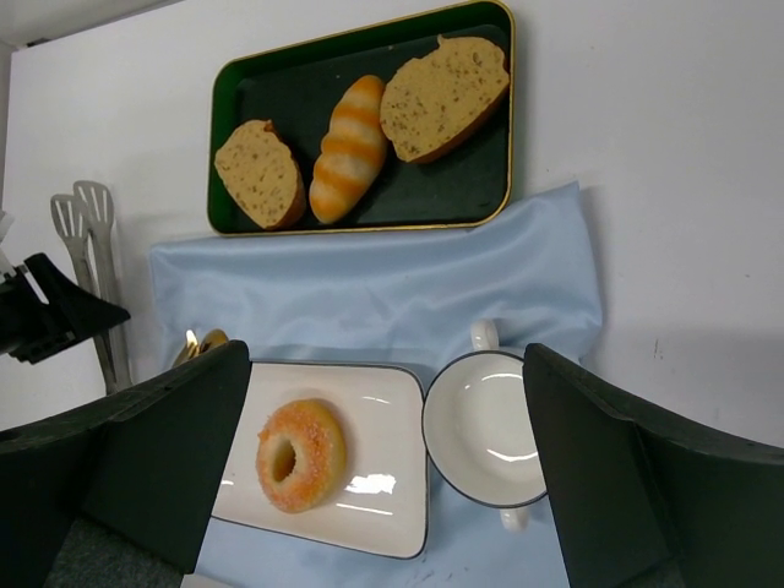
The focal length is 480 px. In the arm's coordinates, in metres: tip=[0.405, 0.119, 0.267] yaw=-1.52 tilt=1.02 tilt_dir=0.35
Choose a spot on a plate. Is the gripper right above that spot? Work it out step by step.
Plate: at (376, 515)
Where the gripper would land: (538, 338)
Gap right in the image: about -0.134 m
Gap up in the image: about -0.148 m
Image right, in the arm's axes = (cos(yaw), sin(yaw)) = (cos(-1.52), sin(-1.52)) = (0.051, -0.999)
Image up, in the arm's axes = (-sin(yaw), cos(yaw)) = (0.999, 0.051)
Move = gap right * image right + gap up * image up = -0.134 * (0.051, -0.999) + (-0.148) * (0.999, 0.051) = (-0.155, 0.126) m
Target = tip + move = (0.405, 0.119) + (-0.155, 0.126) = (0.250, 0.245) m
Distance to move = sqrt((-0.155)^2 + 0.126^2) = 0.200 m
Lined up (within 0.02 m)? 0.200 >= 0.02, so no
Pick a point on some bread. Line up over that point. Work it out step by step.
Bread: at (442, 94)
Where the gripper would land: (538, 338)
Gap right in the image: about -0.062 m
Gap up in the image: about 0.191 m
Image right, in the arm's axes = (cos(yaw), sin(yaw)) = (cos(-1.52), sin(-1.52)) = (0.051, -0.999)
Image up, in the arm's axes = (-sin(yaw), cos(yaw)) = (0.999, 0.051)
Move = gap right * image right + gap up * image up = -0.062 * (0.051, -0.999) + 0.191 * (0.999, 0.051) = (0.188, 0.072) m
Target = tip + move = (0.405, 0.119) + (0.188, 0.072) = (0.593, 0.191) m
Distance to move = sqrt(0.188^2 + 0.072^2) = 0.201 m
Lined up already (within 0.02 m)? 0.201 >= 0.02, so no
